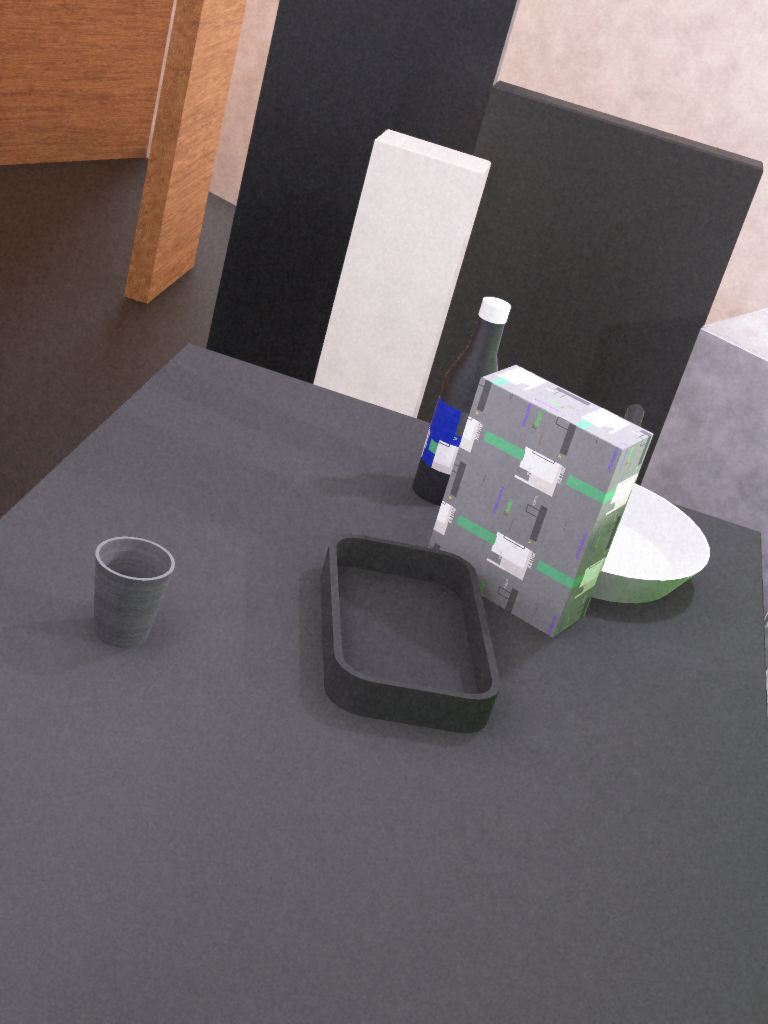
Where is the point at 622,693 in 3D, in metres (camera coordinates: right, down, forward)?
(0.223, 0.169, 1.347)

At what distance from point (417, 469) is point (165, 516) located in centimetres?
31.4

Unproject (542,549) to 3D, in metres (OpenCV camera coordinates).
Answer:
(0.152, 0.036, 1.381)

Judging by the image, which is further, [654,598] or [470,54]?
[470,54]

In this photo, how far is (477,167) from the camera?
102.83 inches

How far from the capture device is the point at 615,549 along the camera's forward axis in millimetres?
1592

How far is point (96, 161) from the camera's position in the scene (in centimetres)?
498.6

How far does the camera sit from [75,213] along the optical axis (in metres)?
4.48

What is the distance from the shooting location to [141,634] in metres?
1.21

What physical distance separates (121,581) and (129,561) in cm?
6.0

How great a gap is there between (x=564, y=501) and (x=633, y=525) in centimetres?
31.6

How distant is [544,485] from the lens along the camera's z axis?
1.36 meters

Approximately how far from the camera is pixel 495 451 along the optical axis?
1.38 m

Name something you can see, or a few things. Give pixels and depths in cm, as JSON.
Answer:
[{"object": "cup", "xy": [127, 596], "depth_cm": 117.8}, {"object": "tray", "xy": [406, 635], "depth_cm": 133.4}]

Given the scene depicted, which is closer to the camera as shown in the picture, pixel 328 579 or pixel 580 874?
pixel 580 874

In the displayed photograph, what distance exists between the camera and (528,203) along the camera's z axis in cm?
282.0

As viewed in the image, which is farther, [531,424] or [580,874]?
[531,424]

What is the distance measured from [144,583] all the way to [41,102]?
3903 mm
